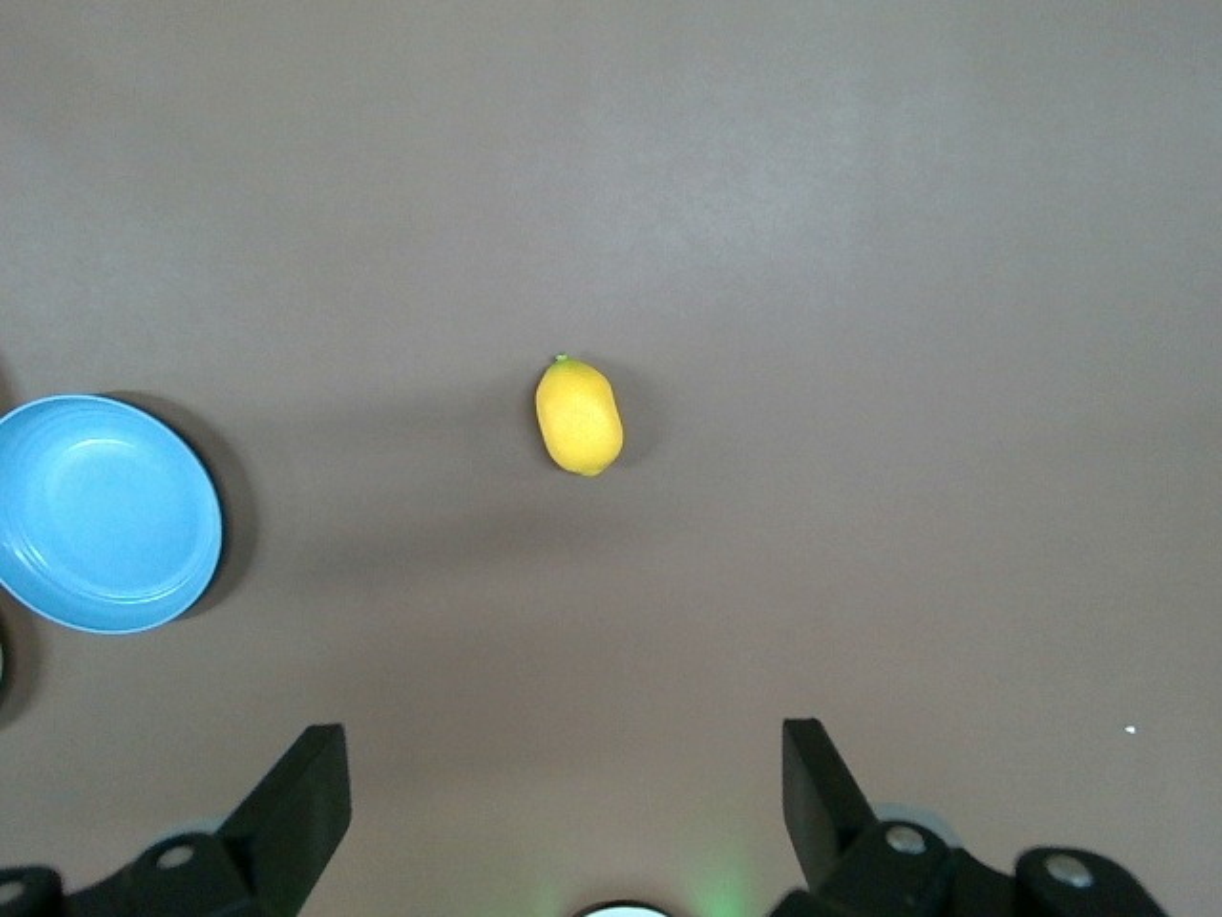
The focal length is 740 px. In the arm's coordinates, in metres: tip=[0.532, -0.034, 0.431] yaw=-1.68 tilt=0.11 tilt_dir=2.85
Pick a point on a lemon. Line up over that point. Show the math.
Lemon: pixel (579, 417)
Spot straight below the gripper: (605, 428)
Gap right in the image ≈ -0.019 m
Gap up in the image ≈ 0.009 m
Image right, in the arm's axes = (cos(yaw), sin(yaw)) = (cos(-1.68), sin(-1.68)) = (-0.109, -0.994)
Image up, in the arm's axes = (-sin(yaw), cos(yaw)) = (0.994, -0.109)
Move = gap right × image right + gap up × image up = -0.019 × (-0.109, -0.994) + 0.009 × (0.994, -0.109) = (0.011, 0.018) m
Goal = tip + move = (0.532, -0.034) + (0.011, 0.018) = (0.543, -0.016) m
Length of the move = √(0.011² + 0.018²) = 0.021 m
Already lined up (within 0.02 m)? 0.021 ≥ 0.02, so no
